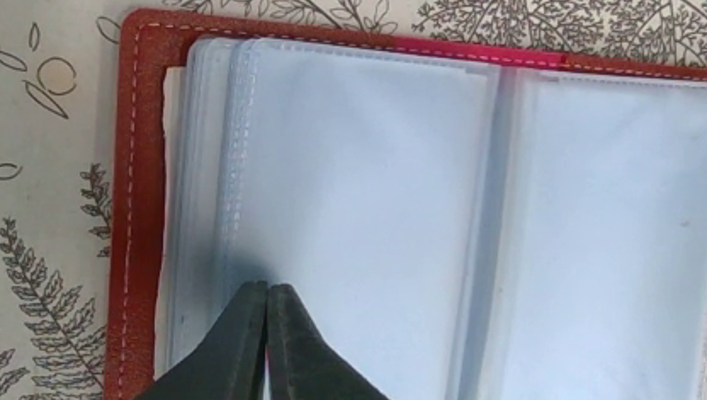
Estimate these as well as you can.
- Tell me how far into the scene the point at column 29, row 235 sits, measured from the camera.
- 0.140 metres
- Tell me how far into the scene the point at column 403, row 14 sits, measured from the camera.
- 0.164 metres
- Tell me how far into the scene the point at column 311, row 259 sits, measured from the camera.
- 0.152 metres
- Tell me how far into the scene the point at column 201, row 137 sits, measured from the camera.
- 0.140 metres
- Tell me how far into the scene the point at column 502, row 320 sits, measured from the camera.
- 0.174 metres
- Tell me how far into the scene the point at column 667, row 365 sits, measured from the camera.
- 0.194 metres
